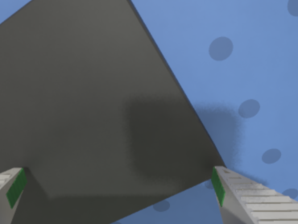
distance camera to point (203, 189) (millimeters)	179
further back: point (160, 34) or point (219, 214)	point (219, 214)
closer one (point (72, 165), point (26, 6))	point (26, 6)
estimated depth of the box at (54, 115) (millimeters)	112
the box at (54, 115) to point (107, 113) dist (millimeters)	26
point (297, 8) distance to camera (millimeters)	122
